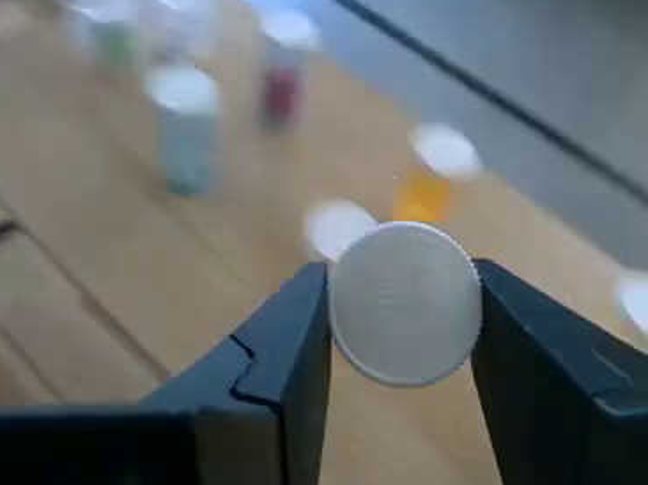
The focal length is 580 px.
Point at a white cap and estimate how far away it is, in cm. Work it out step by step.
Position in the image: (404, 289)
Opposite edges: (404, 222), (404, 384)
Apparent size = 384 - 222 = 162 px
True size ≈ 2.6 cm
Depth = focal length × true size / apparent size = 580 × 2.6 / 162 = 9.3 cm
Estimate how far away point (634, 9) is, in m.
2.492
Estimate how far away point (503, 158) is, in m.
1.784
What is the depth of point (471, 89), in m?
1.952
